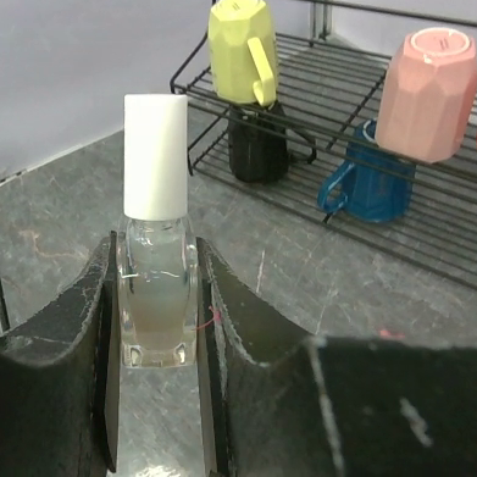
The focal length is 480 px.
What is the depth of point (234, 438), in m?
0.080
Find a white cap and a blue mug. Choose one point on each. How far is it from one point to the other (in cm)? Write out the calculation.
White cap: at (155, 117), depth ≈ 11.0 cm
Blue mug: at (375, 195), depth ≈ 56.2 cm
Difference across the image ≈ 24.9 cm
Depth difference = 56.2 − 11.0 = 45.2 cm
Total distance = √(difference across the image² + depth difference²) = √(24.9² + 45.2²) = 51.6 cm
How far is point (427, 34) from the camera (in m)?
0.433
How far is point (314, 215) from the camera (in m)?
0.625
